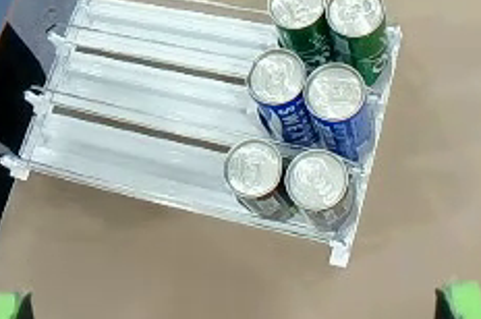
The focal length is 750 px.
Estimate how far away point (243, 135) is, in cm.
75.9
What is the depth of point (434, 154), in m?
0.72
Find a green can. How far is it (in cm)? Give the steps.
Position in the image: (355, 11)
Opposite edges: (335, 41), (385, 29)
Span in the image = √((385 - 335)² + (41 - 29)²) = 51 px
Physical span ≈ 4.5 cm
Depth = focal length × physical span / span in the image = 750 × 4.5 / 51 = 66.2 cm
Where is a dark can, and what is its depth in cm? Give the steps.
Position in the image: (338, 94)
Opposite edges: (314, 120), (369, 108)
Span in the image = √((369 - 314)² + (120 - 108)²) = 56 px
Physical span ≈ 4.6 cm
Depth = focal length × physical span / span in the image = 750 × 4.6 / 56 = 61.6 cm
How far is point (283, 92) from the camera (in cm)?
62.3
